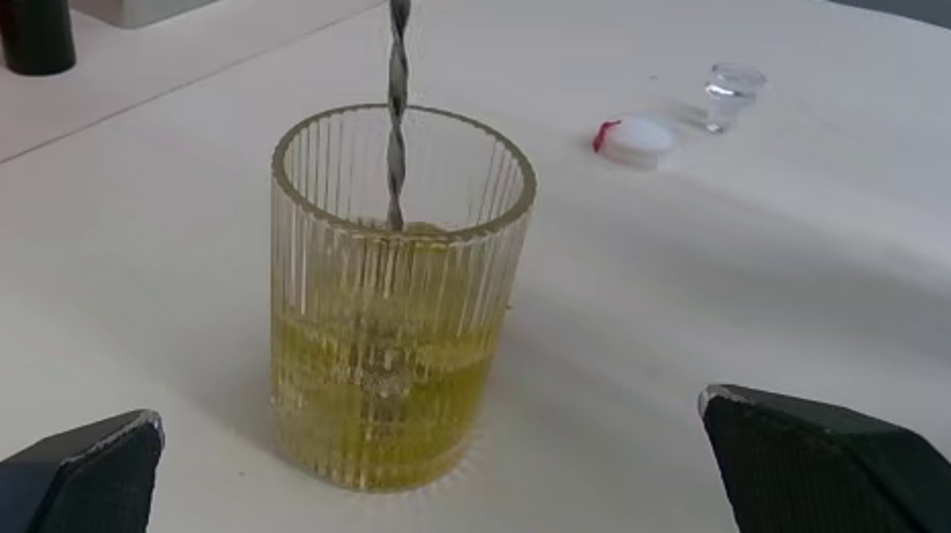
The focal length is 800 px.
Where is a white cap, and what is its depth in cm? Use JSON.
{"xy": [634, 139], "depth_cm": 39.7}
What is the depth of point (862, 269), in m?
0.348
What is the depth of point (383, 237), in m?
0.189
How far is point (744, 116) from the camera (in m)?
0.445
